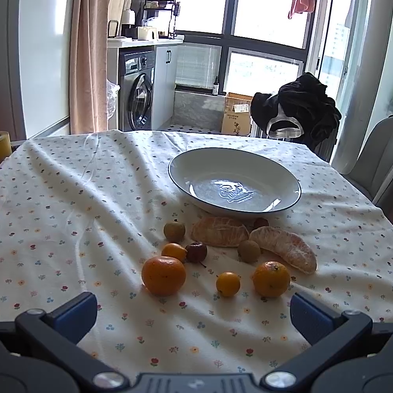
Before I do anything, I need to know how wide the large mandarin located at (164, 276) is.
4.4 centimeters, roughly.

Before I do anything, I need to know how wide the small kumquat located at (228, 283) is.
2.5 centimeters, roughly.

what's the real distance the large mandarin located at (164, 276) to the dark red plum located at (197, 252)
About 6.3 centimeters.

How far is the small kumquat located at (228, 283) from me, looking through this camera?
Maybe 29.5 centimeters.

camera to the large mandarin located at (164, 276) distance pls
About 28.0 centimeters from the camera.

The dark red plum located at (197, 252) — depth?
Looks like 33.0 centimeters.

